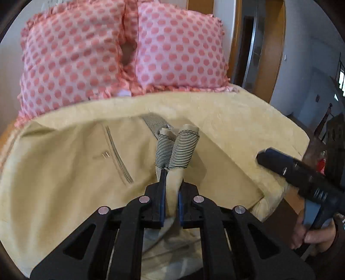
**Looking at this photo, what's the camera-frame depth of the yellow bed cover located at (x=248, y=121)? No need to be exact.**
Maybe 33 cm.

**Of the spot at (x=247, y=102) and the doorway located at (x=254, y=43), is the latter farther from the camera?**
Yes.

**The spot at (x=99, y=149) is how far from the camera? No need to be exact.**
Its depth is about 16 cm.

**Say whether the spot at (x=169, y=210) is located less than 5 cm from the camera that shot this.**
No.

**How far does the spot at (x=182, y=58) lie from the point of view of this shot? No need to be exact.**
The depth is 40 cm.

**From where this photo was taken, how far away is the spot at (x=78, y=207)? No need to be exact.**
Roughly 10 cm from the viewpoint.

